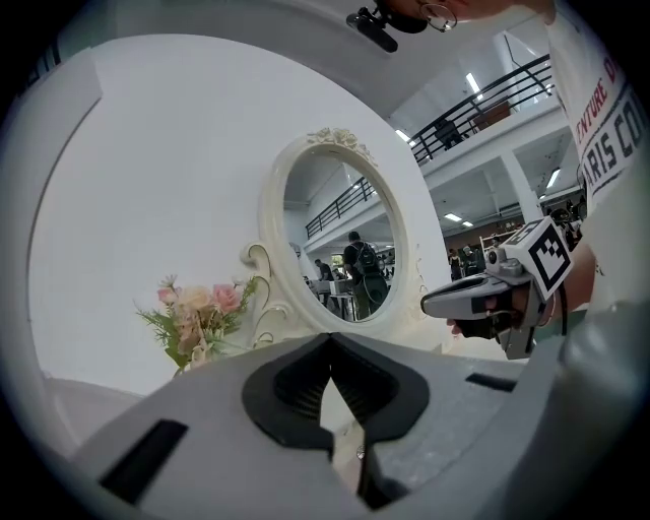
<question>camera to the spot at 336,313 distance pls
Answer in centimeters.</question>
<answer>Around 37.3cm</answer>
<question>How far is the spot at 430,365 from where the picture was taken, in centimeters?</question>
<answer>Around 5.1cm</answer>
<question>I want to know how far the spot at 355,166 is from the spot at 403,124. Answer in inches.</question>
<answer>Around 199.3in</answer>
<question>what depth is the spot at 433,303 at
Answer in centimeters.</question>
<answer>Around 16.7cm</answer>
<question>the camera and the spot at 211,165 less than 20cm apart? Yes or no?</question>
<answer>No</answer>
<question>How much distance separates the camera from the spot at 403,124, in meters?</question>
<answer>Around 3.350m</answer>
